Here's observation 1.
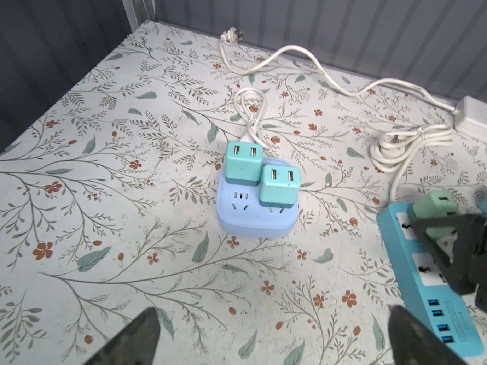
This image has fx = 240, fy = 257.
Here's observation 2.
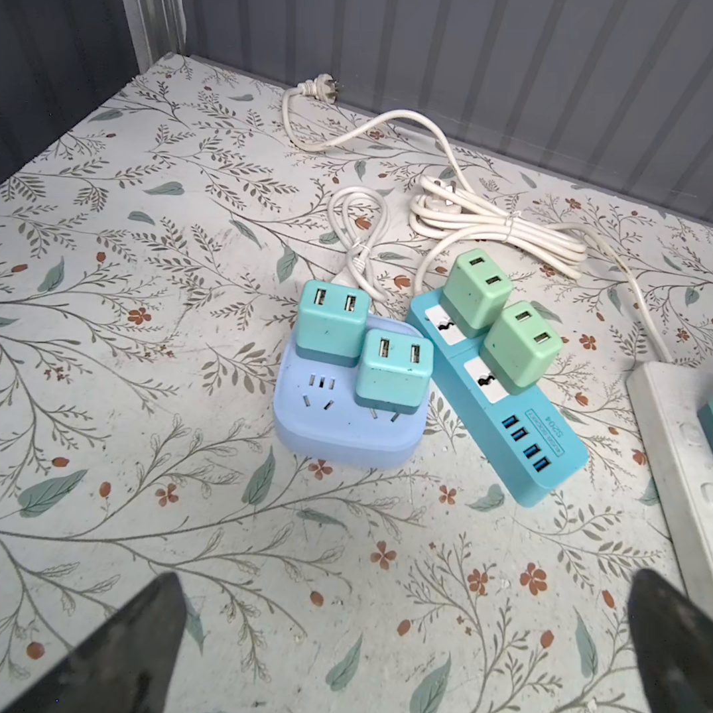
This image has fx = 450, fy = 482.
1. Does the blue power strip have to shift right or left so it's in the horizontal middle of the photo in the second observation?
left
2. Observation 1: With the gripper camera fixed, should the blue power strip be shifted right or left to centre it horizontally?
left
